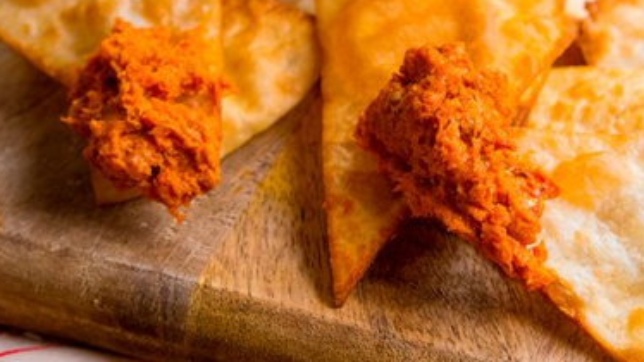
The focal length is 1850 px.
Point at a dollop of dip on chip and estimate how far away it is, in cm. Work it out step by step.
Location: (460, 157)
Opposite edges: (402, 64), (543, 285)
Span in pixels = √((543 - 402)² + (285 - 64)²) = 262 px
Real span ≈ 5.6 cm
Depth = focal length × real span / span in pixels = 1850 × 5.6 / 262 = 39.5 cm
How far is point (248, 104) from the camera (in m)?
0.446
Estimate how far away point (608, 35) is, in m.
0.453
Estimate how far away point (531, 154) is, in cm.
40.7
